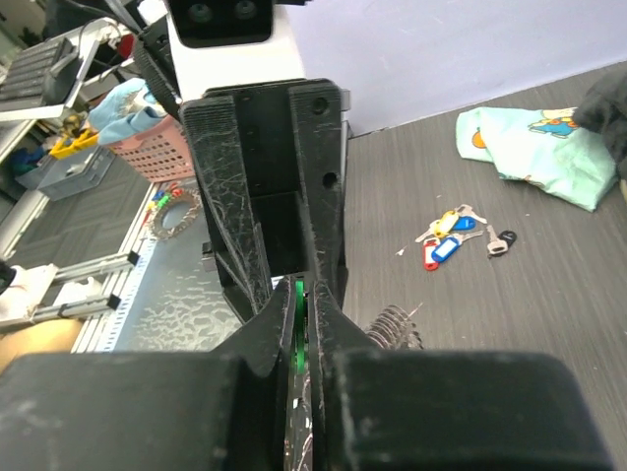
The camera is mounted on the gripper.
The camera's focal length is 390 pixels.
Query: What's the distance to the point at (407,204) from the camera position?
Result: 66.7 cm
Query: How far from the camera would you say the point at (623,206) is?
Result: 51.2 cm
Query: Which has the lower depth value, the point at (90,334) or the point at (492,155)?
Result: the point at (492,155)
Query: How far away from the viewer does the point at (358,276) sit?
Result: 61.8 cm
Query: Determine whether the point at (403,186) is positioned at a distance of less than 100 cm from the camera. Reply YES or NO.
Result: YES
